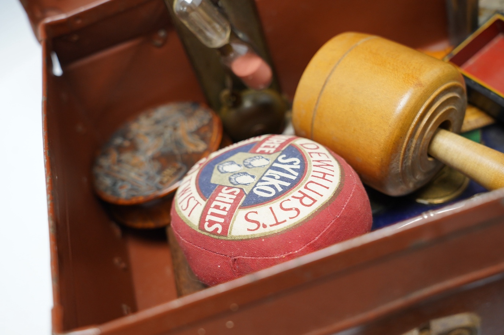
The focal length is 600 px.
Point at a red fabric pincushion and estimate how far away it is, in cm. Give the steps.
Pixel: (265, 206)
Edges: (173, 228), (360, 181)
Apparent size = sqrt((360 - 173)**2 + (228 - 181)**2) = 193 px
Real size ~ 7.6 cm
Depth = focal length * real size / apparent size = 600 * 7.6 / 193 = 23.6 cm
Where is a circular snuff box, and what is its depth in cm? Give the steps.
Pixel: (153, 161)
Edges: (111, 208), (202, 106)
Apparent size = sqrt((202 - 111)**2 + (208 - 106)**2) = 137 px
Real size ~ 7.1 cm
Depth = focal length * real size / apparent size = 600 * 7.1 / 137 = 31.1 cm
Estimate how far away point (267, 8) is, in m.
0.331
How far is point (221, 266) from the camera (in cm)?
23.5
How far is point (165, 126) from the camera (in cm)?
32.9
